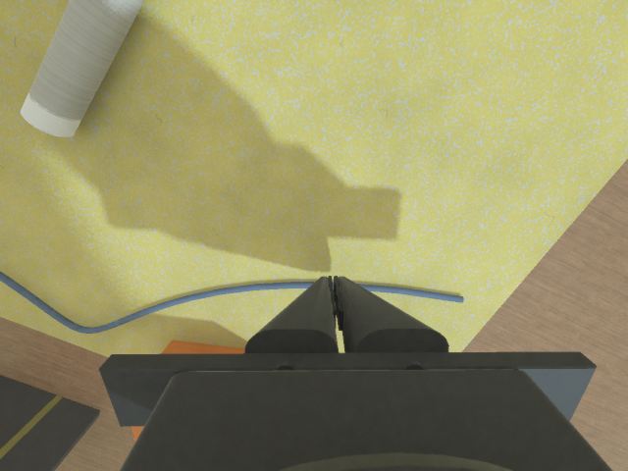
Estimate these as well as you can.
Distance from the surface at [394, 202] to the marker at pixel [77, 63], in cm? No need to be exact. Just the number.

14

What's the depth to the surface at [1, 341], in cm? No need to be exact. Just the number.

137

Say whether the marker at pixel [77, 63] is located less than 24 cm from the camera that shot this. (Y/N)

Y

